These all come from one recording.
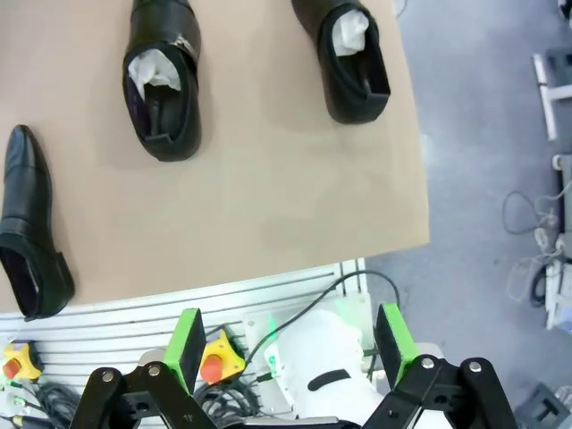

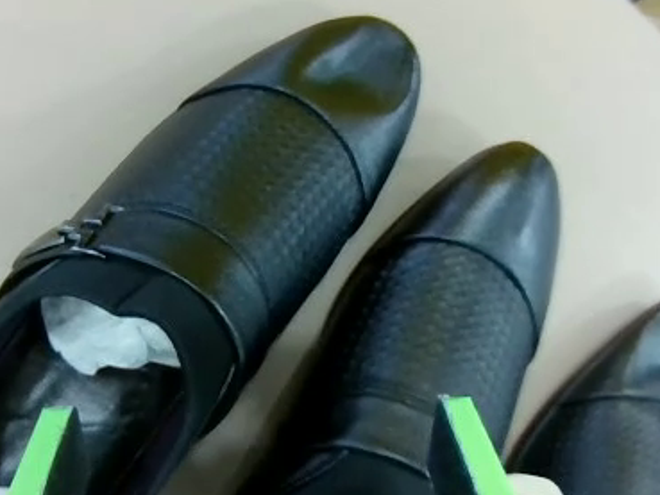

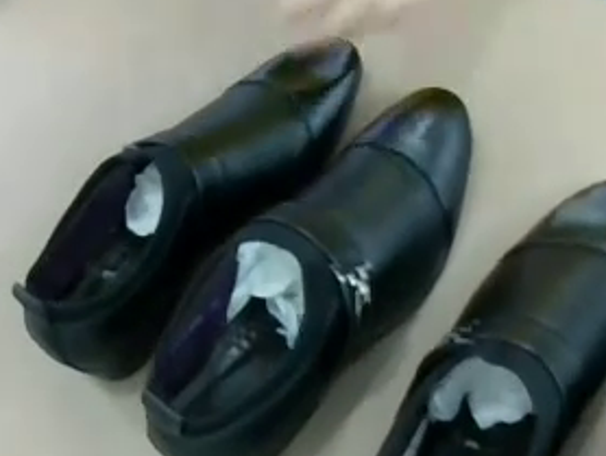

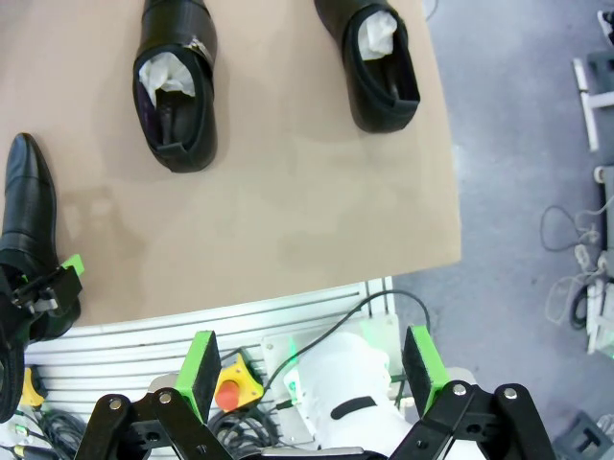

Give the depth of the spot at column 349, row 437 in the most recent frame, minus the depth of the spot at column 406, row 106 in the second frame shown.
8.3 cm.
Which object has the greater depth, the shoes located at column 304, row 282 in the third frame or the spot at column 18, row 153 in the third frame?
The spot at column 18, row 153 in the third frame.
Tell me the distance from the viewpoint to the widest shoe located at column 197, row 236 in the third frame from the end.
18.6 cm.
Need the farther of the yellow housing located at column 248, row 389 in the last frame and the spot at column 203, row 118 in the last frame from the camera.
The yellow housing located at column 248, row 389 in the last frame.
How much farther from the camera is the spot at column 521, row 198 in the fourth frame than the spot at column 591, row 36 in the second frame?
107.9 cm.
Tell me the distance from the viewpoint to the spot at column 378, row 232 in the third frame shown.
41.4 cm.
